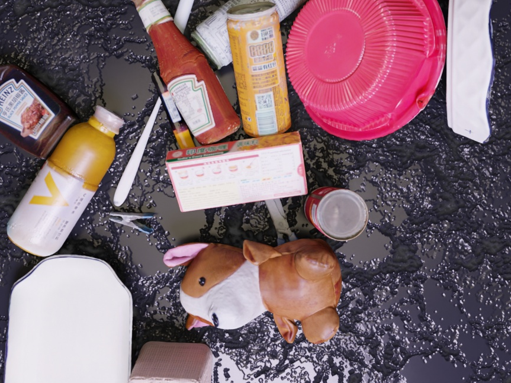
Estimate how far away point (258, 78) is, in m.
0.591
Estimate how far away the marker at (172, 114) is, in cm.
66.4
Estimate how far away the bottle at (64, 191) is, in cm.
64.8
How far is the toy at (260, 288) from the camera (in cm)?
61.6
